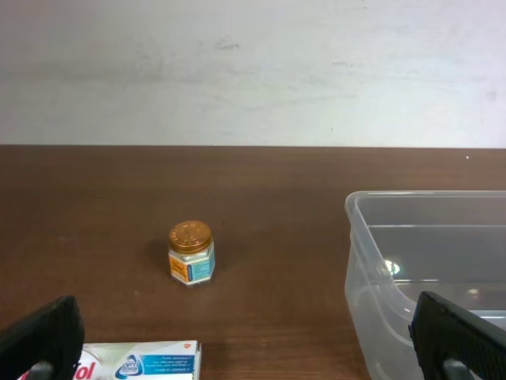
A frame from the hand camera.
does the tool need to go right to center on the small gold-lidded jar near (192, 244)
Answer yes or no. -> No.
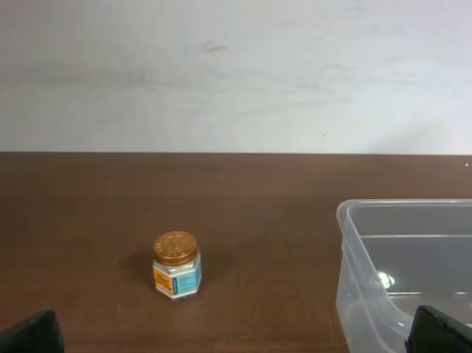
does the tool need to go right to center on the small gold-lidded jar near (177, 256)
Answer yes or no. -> No.
